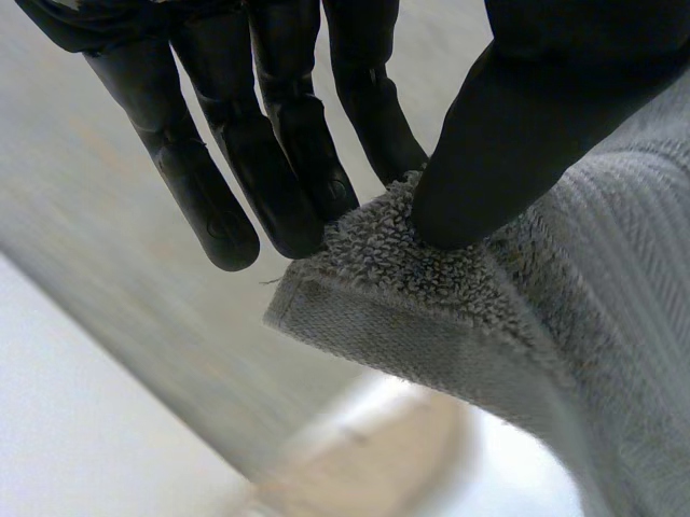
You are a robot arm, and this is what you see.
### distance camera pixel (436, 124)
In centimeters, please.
Around 74.0 centimeters

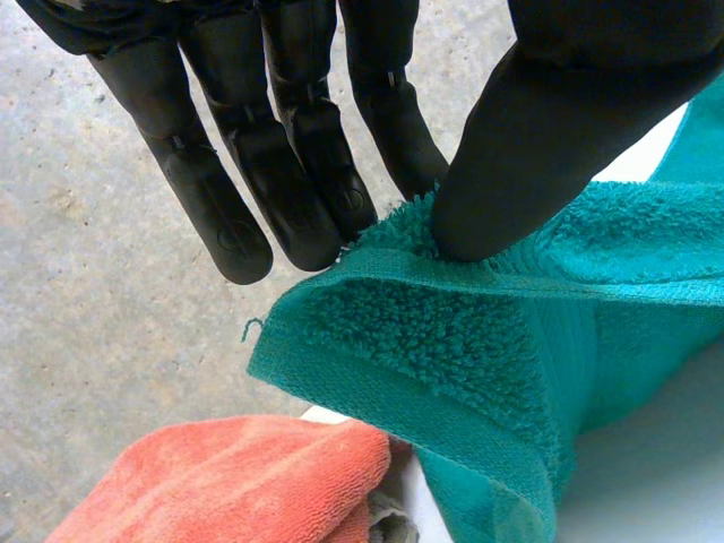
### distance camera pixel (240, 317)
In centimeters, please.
Around 60.3 centimeters

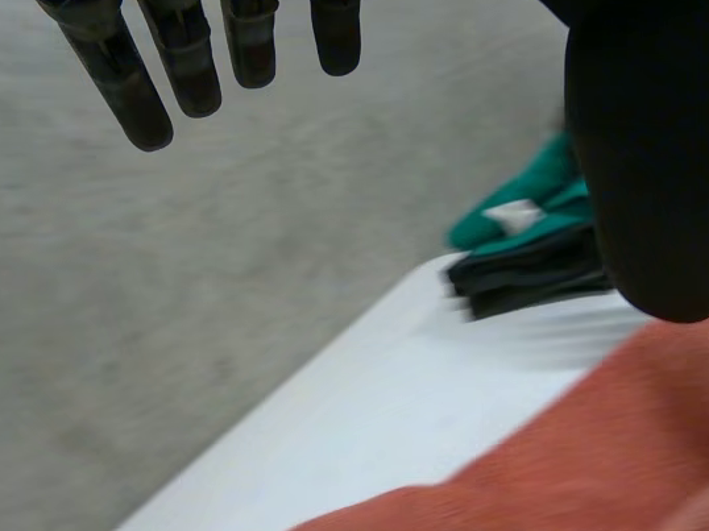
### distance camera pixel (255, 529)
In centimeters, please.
Around 41.8 centimeters

